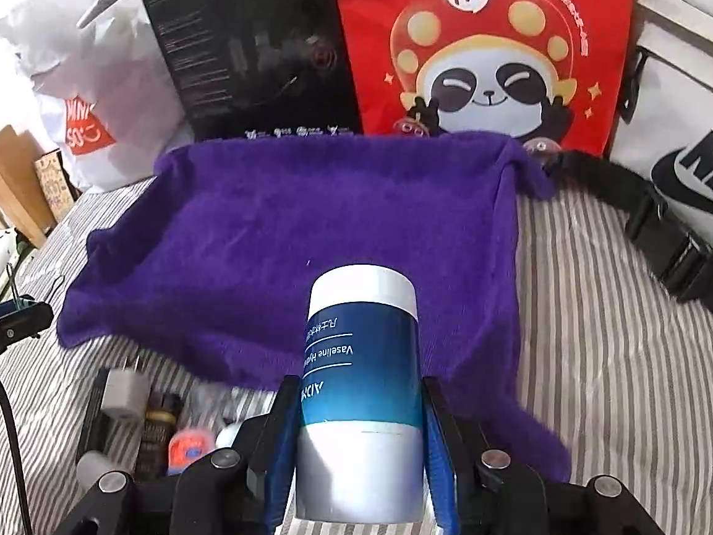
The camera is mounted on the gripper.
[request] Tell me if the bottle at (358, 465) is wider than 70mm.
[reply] Nope.
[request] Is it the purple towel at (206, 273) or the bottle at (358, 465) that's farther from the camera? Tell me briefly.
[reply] The purple towel is more distant.
